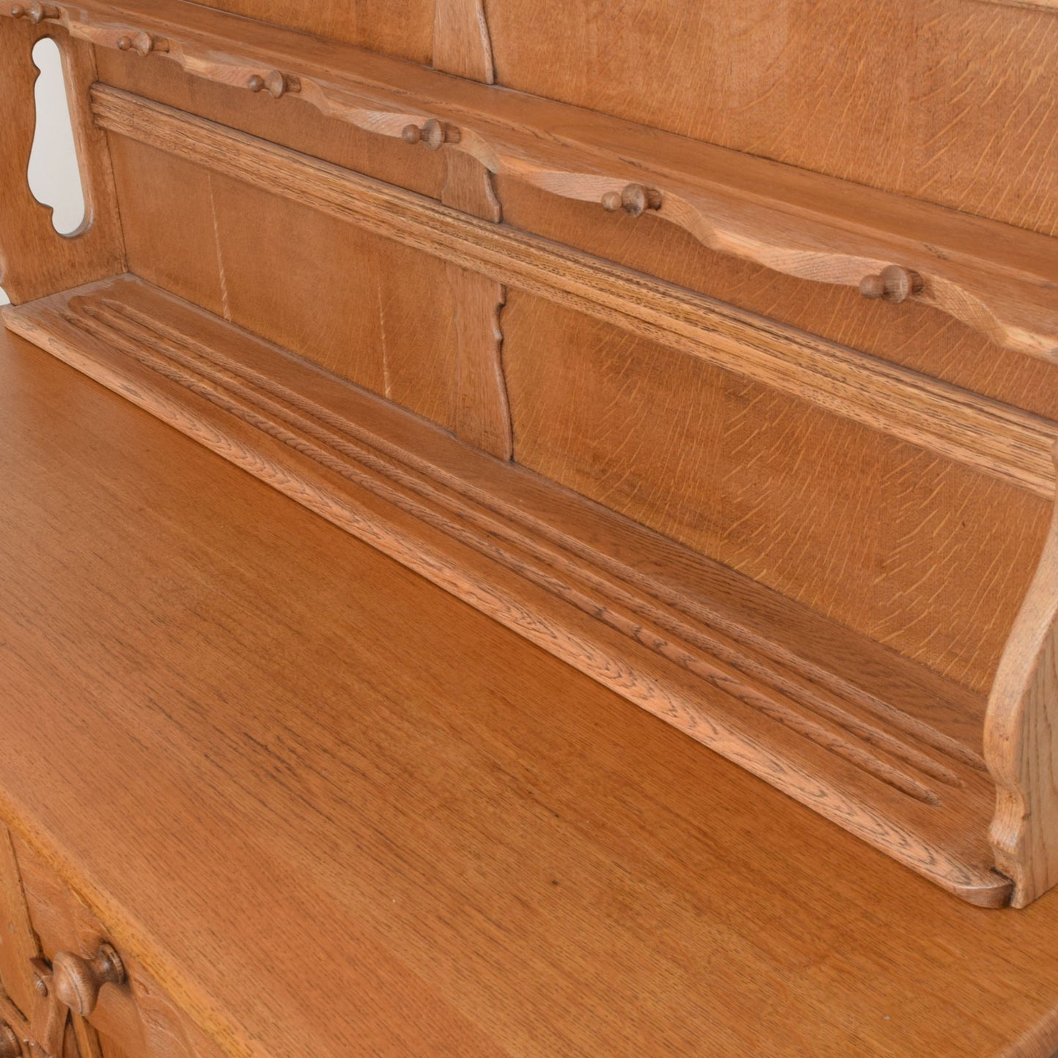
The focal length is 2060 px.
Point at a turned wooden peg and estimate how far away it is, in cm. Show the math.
Location: (86, 977)
Edges: (55, 993), (120, 958)
Size in pixels = √((120 - 55)² + (993 - 958)²) = 74 px
Actual size ≈ 4.2 cm
Distance = focal length × actual size / size in pixels = 2060 × 4.2 / 74 = 116.9 cm
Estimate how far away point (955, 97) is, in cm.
103.8
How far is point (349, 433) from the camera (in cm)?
143.7
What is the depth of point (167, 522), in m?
1.38
